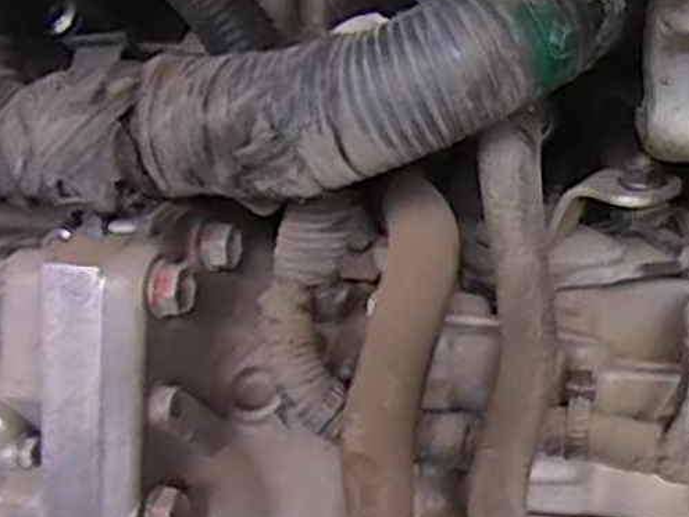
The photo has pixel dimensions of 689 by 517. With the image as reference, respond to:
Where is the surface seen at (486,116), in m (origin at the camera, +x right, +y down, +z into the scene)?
(0.040, -0.039, 0.256)

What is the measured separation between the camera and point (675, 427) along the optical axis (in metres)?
0.320

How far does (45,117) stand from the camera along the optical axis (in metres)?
0.292

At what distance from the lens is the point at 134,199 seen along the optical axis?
0.292m

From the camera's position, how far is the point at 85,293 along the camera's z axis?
327 millimetres

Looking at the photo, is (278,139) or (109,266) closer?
(278,139)

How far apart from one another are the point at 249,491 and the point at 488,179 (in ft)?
0.535

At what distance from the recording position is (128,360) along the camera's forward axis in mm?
325

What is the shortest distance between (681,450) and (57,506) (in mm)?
219

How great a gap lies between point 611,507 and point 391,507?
4.75 inches

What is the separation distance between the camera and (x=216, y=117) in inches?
10.80

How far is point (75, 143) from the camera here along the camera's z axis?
0.282 meters

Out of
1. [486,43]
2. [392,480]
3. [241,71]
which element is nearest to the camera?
[486,43]

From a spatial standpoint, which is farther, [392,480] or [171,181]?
[392,480]

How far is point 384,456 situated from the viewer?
0.317 metres

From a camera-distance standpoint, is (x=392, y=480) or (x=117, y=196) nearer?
(x=117, y=196)

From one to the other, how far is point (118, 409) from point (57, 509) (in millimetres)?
46

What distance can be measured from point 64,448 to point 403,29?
0.187 meters

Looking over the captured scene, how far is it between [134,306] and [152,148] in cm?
6.3

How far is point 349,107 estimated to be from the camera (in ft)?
0.839

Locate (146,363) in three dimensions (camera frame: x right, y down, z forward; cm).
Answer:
(-6.6, 3.6, 32.9)

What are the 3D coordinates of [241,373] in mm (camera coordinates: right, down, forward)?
(-40, 46, 386)

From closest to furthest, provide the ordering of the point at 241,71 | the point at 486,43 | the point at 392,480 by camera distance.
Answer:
the point at 486,43 → the point at 241,71 → the point at 392,480
